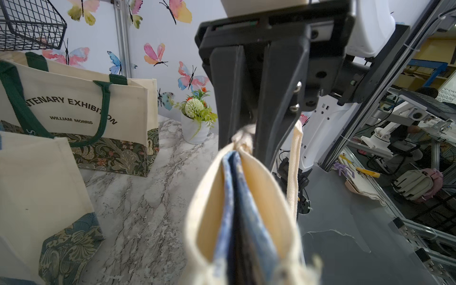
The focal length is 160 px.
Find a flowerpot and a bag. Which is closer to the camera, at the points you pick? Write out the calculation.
Flowerpot: pixel (195, 135), depth: about 61.5 cm
Bag: pixel (51, 238), depth: about 22.9 cm
Depths: 22.9 < 61.5
Closer: bag
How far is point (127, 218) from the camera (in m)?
0.375
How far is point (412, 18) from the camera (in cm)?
49.5
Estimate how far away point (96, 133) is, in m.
0.373
